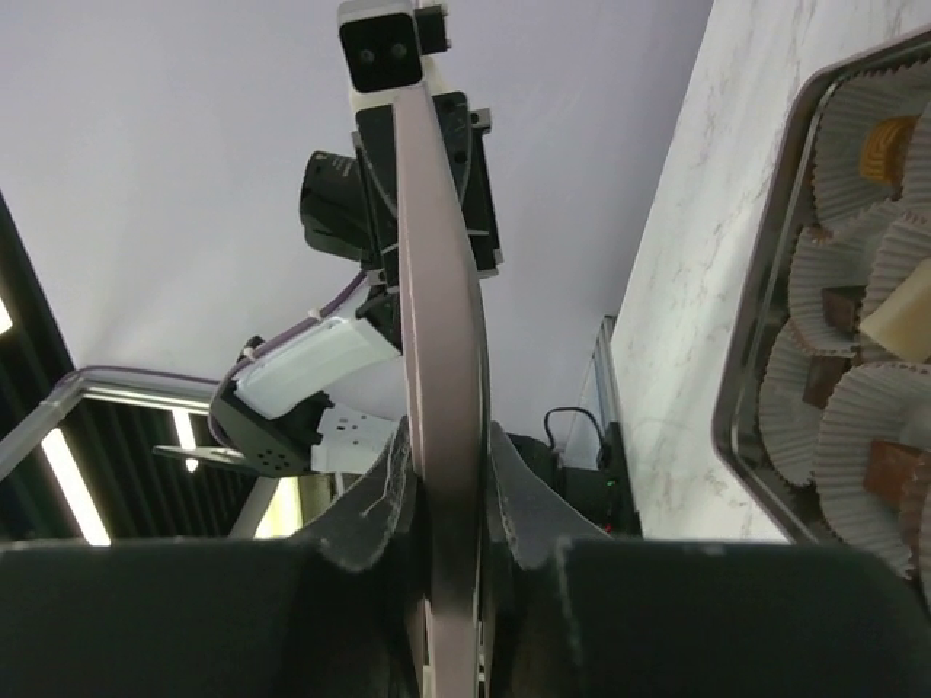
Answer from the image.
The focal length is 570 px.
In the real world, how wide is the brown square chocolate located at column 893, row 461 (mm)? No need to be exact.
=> 17 mm.
